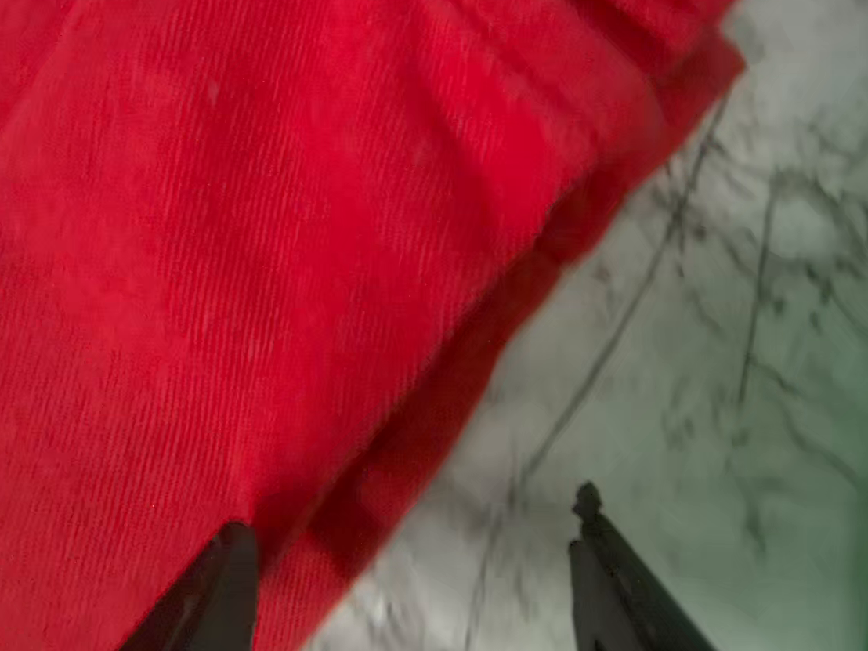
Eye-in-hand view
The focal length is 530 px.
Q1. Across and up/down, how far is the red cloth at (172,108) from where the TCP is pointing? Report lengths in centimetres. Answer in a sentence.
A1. Aligning the claw with the red cloth at (172,108) in the tool frame takes 4.9 centimetres left and 6.6 centimetres up.

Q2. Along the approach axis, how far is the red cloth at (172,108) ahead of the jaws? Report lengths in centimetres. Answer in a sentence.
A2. In the gripper's forward direction, the gap from the tips to the red cloth at (172,108) measures 4.4 centimetres.

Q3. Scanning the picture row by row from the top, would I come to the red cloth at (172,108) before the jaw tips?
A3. Yes.

